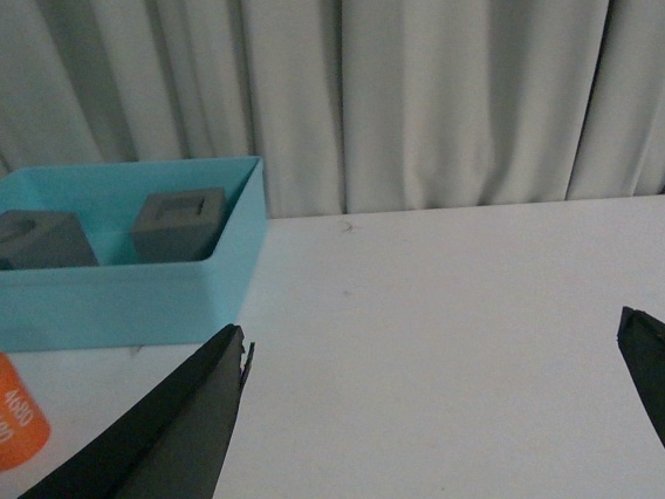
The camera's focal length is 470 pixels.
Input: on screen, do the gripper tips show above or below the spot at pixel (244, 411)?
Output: above
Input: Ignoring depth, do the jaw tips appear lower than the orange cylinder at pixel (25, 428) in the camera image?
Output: no
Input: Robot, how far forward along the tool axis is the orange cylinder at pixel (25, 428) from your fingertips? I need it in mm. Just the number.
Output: 149
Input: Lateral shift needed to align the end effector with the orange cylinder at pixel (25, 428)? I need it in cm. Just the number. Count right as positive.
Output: -27.4
